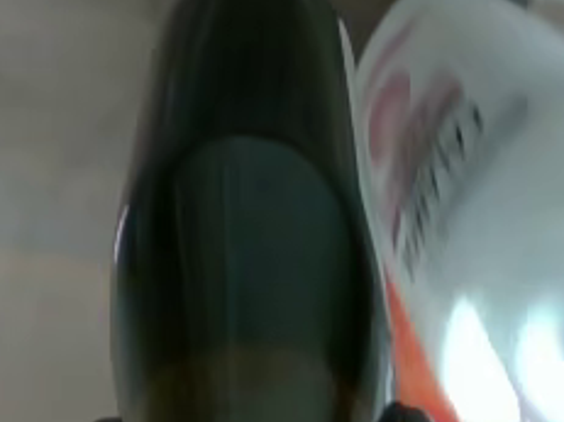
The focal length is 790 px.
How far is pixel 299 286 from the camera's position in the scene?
8.9cm

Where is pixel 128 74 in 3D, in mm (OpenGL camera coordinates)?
(-43, 38, -214)

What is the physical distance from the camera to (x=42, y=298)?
0.806 ft

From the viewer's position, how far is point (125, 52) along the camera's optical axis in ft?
0.692

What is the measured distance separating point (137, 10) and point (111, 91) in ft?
0.079

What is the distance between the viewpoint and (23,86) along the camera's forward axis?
213mm

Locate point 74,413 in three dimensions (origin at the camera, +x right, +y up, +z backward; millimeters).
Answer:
(-71, -69, -268)

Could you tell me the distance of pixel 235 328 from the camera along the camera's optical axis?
0.083 metres

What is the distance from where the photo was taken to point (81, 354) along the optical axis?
257 mm

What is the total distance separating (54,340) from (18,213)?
0.047m

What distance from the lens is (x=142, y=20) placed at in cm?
20.7

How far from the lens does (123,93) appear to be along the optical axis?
8.51 inches

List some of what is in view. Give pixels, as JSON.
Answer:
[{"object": "glossy dark bottle", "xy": [240, 176]}, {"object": "white plastic bottle", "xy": [509, 201]}]
